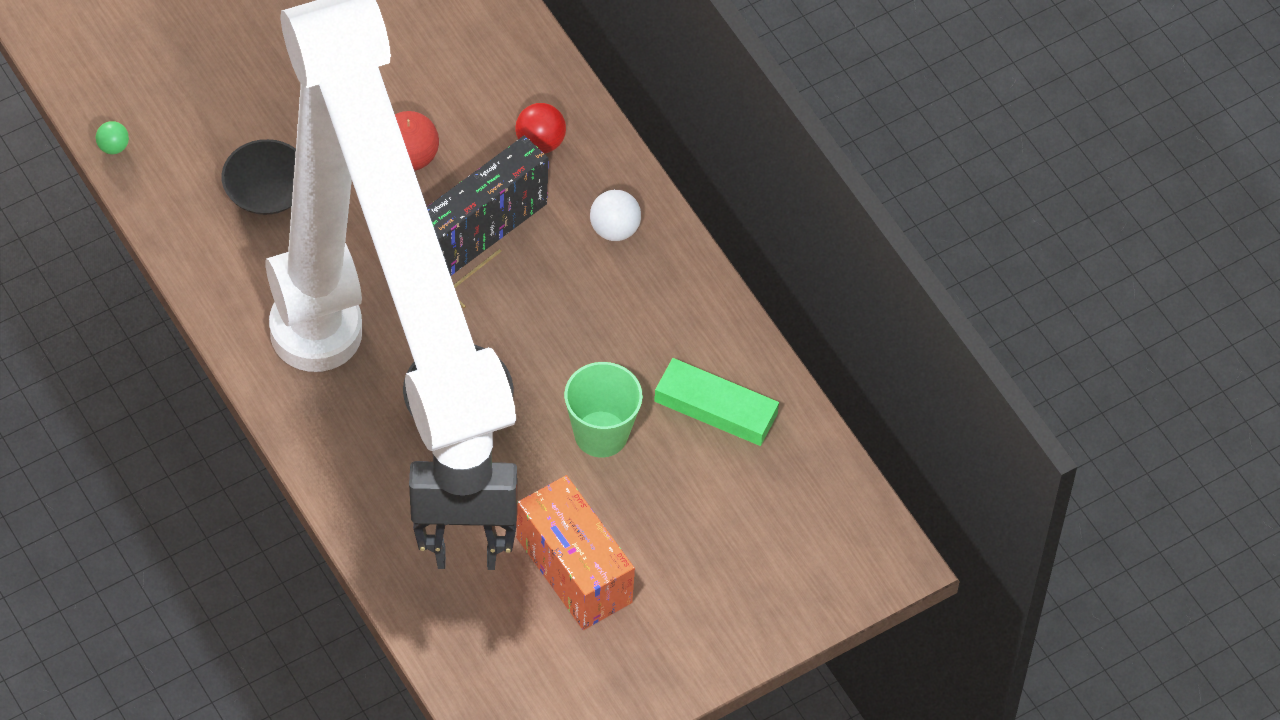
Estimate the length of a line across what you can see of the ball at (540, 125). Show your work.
Actual size ≈ 5.6 cm
Edge pixels: (520, 113), (563, 138)
Size in the image = √((563 - 520)² + (138 - 113)²) = 50 px
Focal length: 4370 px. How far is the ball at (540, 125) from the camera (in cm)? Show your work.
Distance = focal length × actual size / size in the image = 4370 × 5.6 / 50 = 489.4 cm
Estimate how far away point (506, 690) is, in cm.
455.9
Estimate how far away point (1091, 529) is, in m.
5.631
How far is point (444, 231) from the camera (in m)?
4.737
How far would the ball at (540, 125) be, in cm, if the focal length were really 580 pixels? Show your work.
Distance = focal length × actual size / size in the image = 580 × 5.6 / 50 = 65.0 cm
